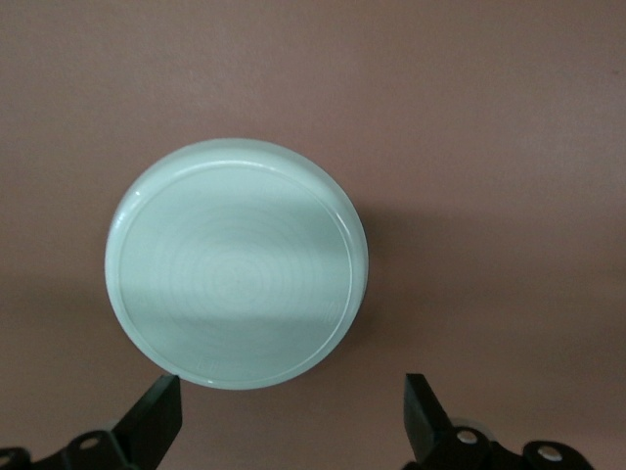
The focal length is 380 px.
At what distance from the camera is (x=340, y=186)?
264 millimetres

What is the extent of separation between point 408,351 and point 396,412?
58 millimetres

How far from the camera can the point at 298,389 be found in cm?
30.0

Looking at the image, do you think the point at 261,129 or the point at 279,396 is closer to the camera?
the point at 261,129

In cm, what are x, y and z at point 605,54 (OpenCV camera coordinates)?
(19.7, -12.6, 25.6)

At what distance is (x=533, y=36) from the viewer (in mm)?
250

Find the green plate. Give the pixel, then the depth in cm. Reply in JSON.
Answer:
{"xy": [237, 289], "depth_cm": 25.6}

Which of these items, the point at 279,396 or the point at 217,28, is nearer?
the point at 217,28

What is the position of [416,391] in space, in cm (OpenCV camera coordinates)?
(3.5, 5.3, 13.2)

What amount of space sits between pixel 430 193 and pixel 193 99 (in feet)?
0.567

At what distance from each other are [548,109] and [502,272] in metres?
0.121

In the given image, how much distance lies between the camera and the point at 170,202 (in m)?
0.237

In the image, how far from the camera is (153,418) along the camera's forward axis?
0.413ft

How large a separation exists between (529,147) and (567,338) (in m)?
0.163

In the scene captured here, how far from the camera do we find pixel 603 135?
27.1 cm

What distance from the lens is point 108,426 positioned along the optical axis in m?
0.283

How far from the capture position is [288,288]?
0.853 feet

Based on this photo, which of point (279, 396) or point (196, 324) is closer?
point (196, 324)
